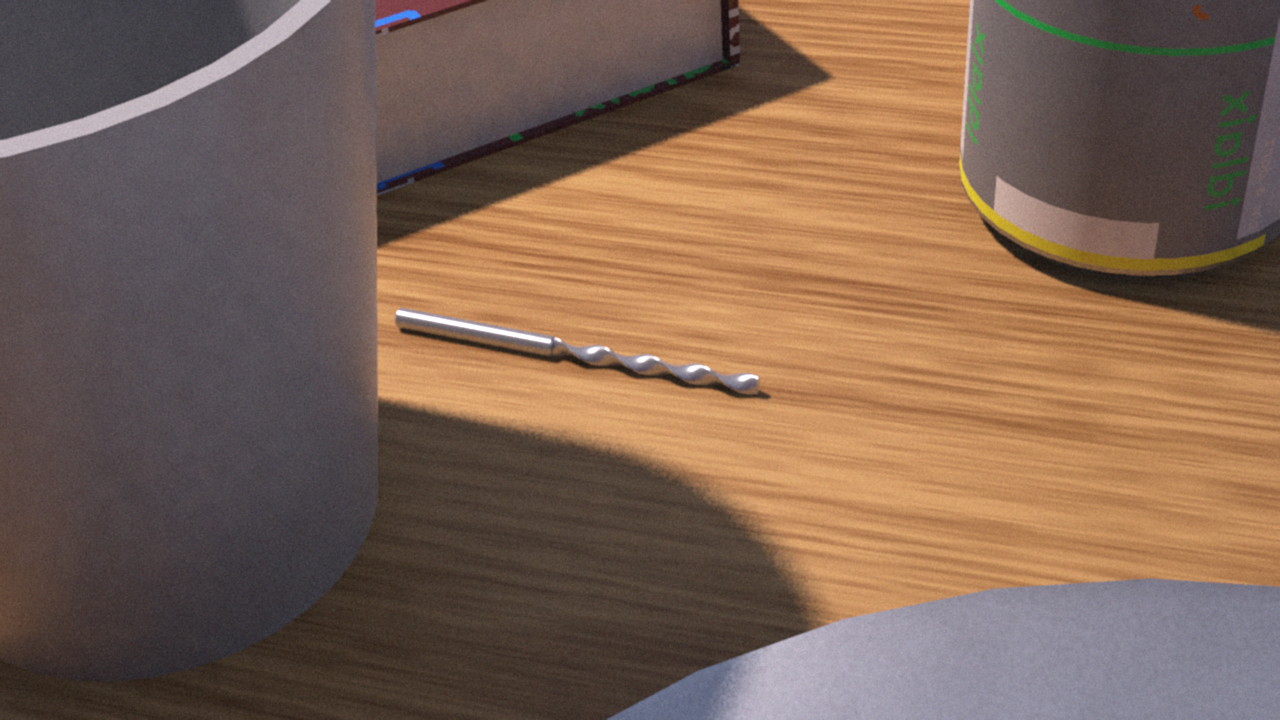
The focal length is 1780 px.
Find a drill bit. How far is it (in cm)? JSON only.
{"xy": [565, 349], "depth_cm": 26.2}
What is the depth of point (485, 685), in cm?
21.7
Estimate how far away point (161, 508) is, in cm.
19.9
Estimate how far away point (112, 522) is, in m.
0.198
